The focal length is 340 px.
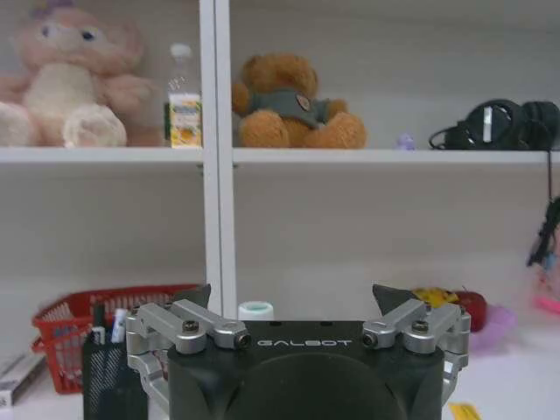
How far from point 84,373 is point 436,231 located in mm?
716

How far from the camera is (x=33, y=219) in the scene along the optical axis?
627 mm

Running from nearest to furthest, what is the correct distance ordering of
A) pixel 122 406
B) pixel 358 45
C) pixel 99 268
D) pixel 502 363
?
pixel 122 406
pixel 502 363
pixel 99 268
pixel 358 45

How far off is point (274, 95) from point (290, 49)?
0.18 metres

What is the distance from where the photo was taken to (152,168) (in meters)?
0.52

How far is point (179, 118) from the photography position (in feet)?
1.55

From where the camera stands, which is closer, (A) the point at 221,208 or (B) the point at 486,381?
(A) the point at 221,208

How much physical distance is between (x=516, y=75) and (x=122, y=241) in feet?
3.16

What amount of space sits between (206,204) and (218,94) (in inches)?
5.75

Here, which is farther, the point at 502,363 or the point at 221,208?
the point at 502,363

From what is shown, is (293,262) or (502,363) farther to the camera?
(293,262)

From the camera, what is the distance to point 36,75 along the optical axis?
524 millimetres

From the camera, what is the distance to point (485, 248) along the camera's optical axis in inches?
31.64

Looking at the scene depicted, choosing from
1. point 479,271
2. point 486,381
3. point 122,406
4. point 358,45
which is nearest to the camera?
point 122,406

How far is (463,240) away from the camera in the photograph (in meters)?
0.79

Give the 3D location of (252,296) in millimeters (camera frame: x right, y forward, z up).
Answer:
(-48, 712, -172)

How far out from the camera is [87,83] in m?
0.53

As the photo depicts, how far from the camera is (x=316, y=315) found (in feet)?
2.43

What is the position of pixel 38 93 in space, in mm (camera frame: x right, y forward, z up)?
(-351, 502, 178)

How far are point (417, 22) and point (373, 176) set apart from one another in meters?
0.37

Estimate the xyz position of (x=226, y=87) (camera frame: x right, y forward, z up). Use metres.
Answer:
(-0.065, 0.452, 0.166)

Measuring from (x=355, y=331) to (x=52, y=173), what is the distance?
58.2 cm

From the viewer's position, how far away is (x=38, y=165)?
1.470 ft
